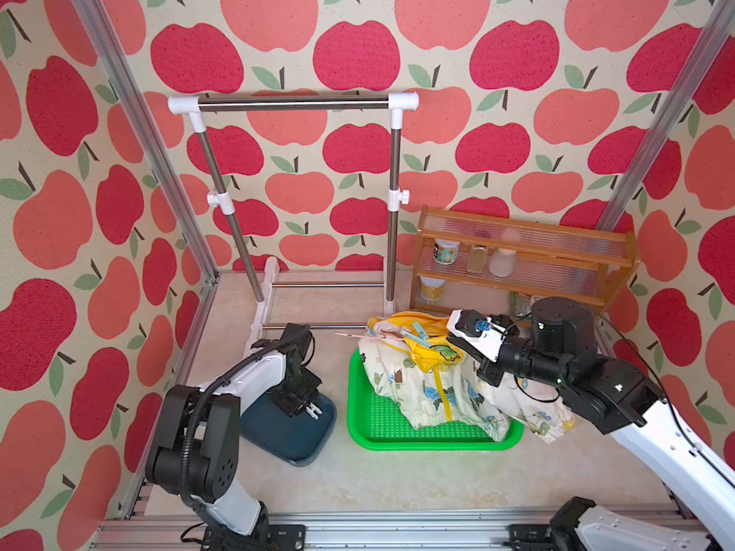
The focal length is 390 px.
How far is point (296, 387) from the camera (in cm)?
77.9
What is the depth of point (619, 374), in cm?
46.7
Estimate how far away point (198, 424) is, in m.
0.513
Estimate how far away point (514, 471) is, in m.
0.849
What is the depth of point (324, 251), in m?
1.219
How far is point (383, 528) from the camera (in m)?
0.787
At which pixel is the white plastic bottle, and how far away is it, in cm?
(502, 261), 100.8 cm
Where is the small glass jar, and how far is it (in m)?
(477, 252), 0.970 m
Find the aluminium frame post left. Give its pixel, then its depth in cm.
(180, 199), 103.8 cm
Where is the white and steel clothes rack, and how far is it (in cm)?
(219, 198), 82.0 cm
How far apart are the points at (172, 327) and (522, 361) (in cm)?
91.1
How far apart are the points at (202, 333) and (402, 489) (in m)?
0.687
